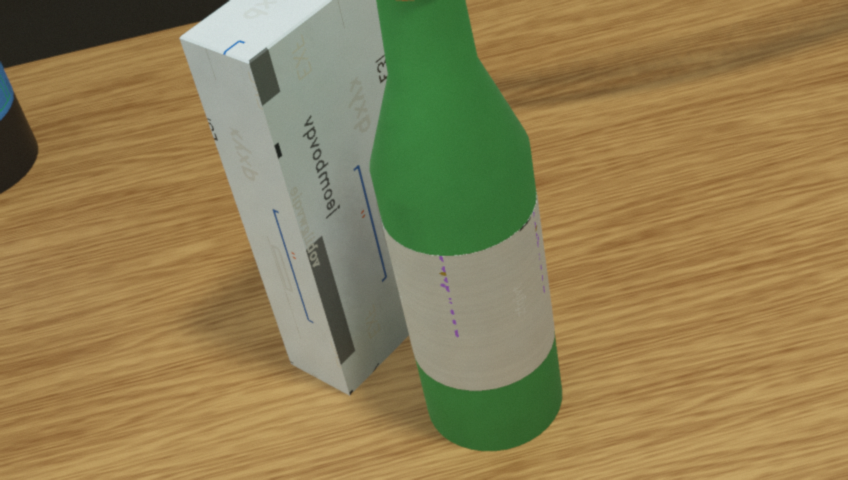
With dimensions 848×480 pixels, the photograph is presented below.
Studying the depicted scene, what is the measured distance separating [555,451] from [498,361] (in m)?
0.058

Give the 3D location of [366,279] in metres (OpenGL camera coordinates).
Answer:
(-0.025, -0.017, -0.552)

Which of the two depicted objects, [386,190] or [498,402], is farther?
[498,402]

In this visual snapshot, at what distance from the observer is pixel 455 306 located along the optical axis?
1.573ft

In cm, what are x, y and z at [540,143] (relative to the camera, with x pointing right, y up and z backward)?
(6.3, 5.2, -68.5)

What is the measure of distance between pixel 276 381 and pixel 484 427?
112mm

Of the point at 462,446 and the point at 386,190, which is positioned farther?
the point at 462,446

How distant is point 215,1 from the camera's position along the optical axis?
0.947 meters

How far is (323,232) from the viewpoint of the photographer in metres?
0.517

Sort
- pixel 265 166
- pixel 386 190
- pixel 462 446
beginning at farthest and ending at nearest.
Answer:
pixel 462 446
pixel 265 166
pixel 386 190

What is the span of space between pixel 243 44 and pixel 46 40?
53.3 centimetres

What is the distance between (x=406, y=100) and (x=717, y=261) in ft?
0.743

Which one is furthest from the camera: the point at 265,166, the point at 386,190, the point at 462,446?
the point at 462,446

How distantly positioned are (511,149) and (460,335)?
0.082 m

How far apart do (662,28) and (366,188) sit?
0.950 feet

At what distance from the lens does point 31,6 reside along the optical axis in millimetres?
922

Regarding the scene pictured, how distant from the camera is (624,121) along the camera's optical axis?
0.687 metres

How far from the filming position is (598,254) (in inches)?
24.22

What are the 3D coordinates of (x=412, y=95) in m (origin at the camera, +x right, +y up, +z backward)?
(-0.004, 0.049, -0.432)

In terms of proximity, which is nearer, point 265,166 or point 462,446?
point 265,166

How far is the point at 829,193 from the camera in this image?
62.1 centimetres

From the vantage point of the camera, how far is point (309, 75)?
18.84 inches

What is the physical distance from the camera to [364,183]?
1.732 feet
